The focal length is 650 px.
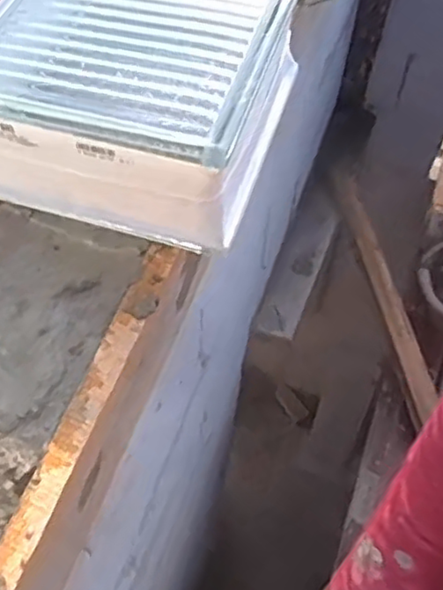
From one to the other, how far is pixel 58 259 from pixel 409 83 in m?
1.63

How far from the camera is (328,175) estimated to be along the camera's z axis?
1.61 m

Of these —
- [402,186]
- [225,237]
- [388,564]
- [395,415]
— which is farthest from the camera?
[402,186]

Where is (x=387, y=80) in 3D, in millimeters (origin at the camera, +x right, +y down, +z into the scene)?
(455, -599, 1820)

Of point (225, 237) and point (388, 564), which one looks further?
point (388, 564)

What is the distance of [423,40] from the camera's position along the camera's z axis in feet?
5.52

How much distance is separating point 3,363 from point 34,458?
0.06m

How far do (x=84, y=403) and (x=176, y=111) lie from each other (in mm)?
174

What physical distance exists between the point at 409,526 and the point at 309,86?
122.9cm

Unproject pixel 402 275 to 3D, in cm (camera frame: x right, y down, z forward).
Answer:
(43.9, -5.3, 166.5)

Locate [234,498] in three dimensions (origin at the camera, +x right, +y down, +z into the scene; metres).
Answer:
(0.042, 0.812, 2.701)

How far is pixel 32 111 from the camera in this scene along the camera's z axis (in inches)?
14.32

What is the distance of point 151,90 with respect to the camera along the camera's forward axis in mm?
365

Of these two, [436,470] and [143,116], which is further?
[436,470]

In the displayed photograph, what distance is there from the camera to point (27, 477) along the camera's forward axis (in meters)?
0.35

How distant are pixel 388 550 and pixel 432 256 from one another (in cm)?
127.7

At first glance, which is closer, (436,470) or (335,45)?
(436,470)

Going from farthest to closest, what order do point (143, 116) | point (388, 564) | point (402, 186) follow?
point (402, 186) > point (388, 564) > point (143, 116)

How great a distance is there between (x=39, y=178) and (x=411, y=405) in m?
1.26

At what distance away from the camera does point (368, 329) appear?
2677 millimetres

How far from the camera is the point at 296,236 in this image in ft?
5.11

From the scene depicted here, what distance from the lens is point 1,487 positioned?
13.41 inches

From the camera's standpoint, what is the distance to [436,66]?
1.74 meters
